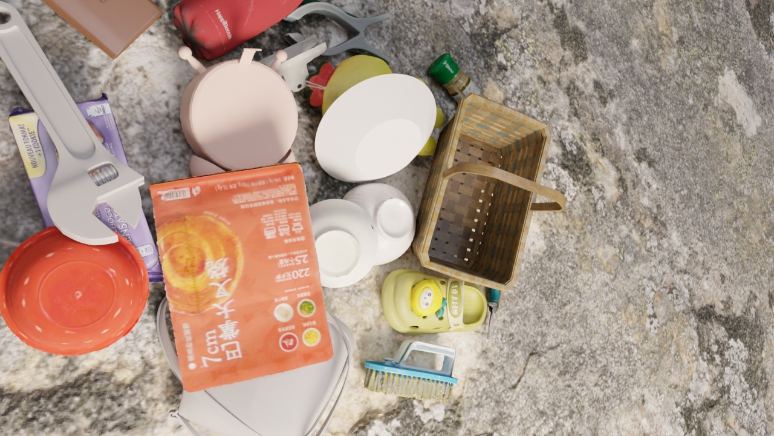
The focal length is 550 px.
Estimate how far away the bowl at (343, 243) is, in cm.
69.2
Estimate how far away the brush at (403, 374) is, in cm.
75.8
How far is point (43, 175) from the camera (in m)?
0.550
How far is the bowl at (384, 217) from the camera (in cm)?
76.4
